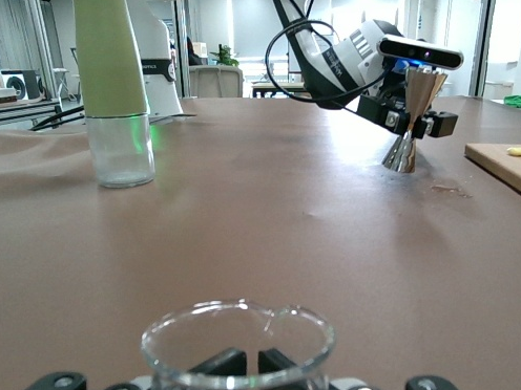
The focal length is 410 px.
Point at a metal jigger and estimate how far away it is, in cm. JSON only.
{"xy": [422, 82], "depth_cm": 46.3}
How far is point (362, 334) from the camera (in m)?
0.218
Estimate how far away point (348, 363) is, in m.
0.198
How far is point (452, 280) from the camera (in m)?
0.271
